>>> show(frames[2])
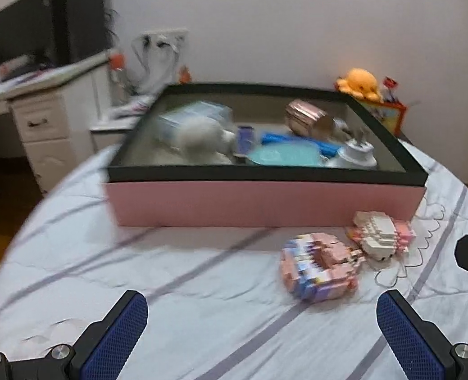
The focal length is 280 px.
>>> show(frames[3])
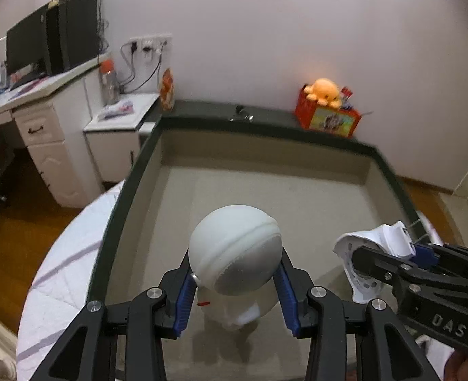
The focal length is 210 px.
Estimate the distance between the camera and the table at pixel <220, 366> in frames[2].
Roughly 13.6 centimetres.
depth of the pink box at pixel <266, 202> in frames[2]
Roughly 21.8 centimetres.
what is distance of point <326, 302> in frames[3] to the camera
Roughly 6.7 centimetres.
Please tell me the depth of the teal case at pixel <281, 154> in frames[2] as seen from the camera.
Roughly 25.7 centimetres.
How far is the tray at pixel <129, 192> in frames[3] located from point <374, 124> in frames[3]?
Roughly 159.0 centimetres.
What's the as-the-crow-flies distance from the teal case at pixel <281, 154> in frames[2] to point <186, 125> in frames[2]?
Roughly 9.2 centimetres.
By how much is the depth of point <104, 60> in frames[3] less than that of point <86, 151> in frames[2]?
29.5 centimetres.
